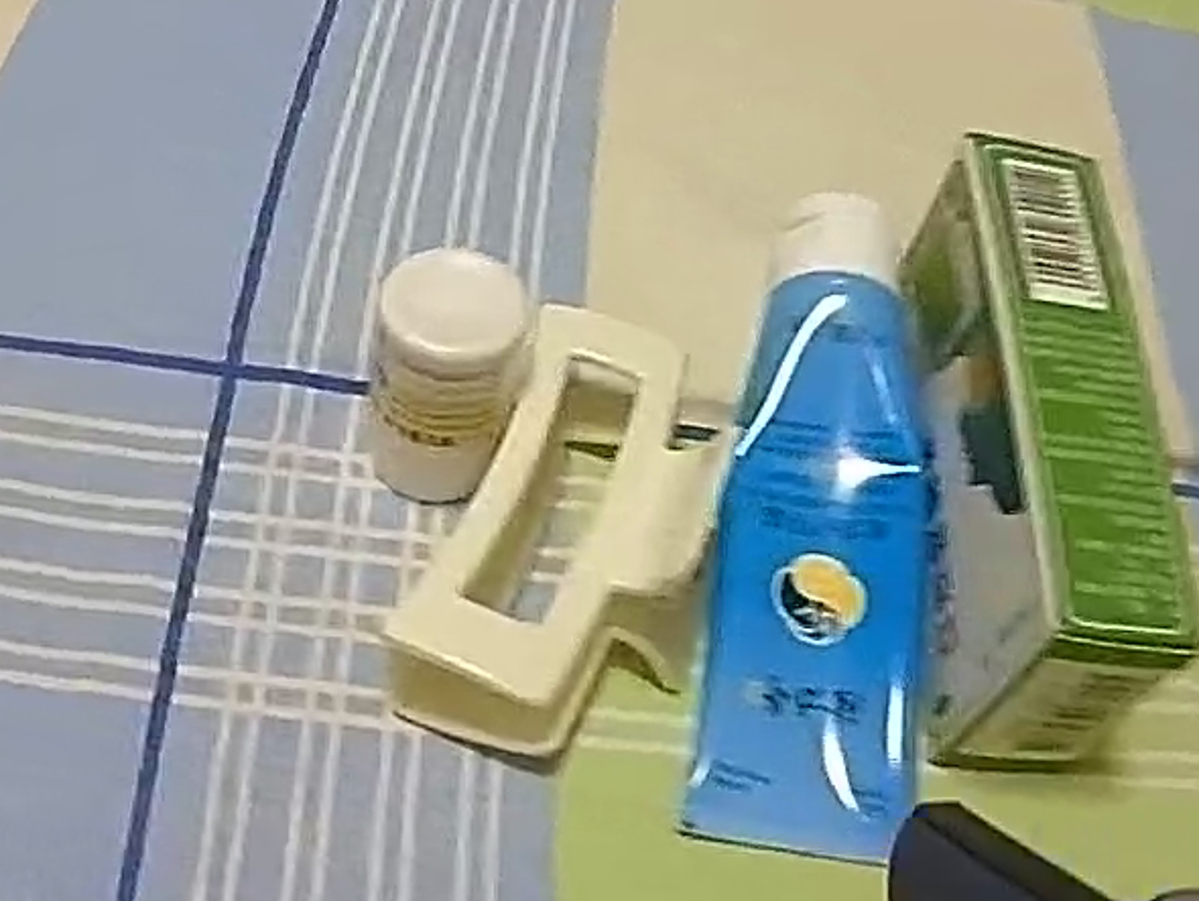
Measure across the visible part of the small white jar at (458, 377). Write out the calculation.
Real size ≈ 2.7 cm
Opposite edges: (372, 377), (523, 377)
Size in the image = 523 - 372 = 151 px
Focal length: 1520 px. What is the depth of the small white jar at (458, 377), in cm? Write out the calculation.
Distance = focal length · real size / size in the image = 1520 · 2.7 / 151 = 27.2 cm
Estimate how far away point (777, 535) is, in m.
0.290
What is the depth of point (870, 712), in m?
0.274
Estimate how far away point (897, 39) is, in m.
0.395
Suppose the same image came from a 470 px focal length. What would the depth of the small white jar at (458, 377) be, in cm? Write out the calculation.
Distance = focal length · real size / size in the image = 470 · 2.7 / 151 = 8.4 cm
